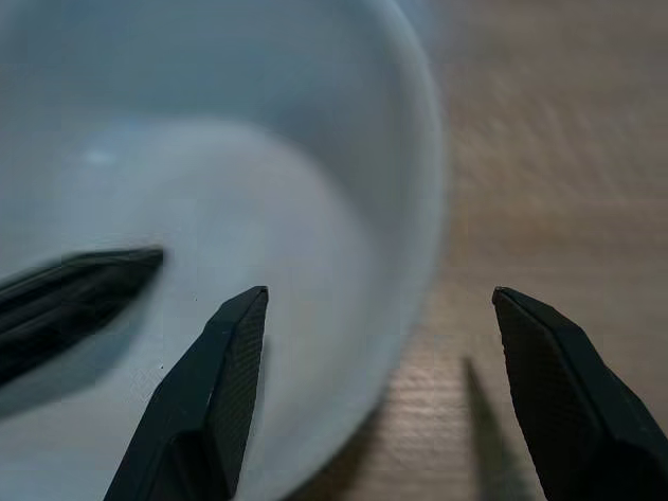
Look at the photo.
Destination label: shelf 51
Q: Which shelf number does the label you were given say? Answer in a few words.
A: Shelf 51
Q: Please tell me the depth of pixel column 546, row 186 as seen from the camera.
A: Somewhere near 13.4 cm.
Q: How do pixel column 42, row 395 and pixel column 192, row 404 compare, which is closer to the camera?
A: Pixel column 192, row 404, by the look of it.
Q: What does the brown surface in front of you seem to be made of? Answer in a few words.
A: Wood or wood-look material
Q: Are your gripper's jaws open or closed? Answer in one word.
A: Open
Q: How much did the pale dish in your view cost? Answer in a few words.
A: Can't tell from the photo
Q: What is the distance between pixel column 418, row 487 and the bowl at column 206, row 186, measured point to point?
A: I'd say 10.3 cm.
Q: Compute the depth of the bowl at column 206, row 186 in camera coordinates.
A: 13.5 cm, roughly.
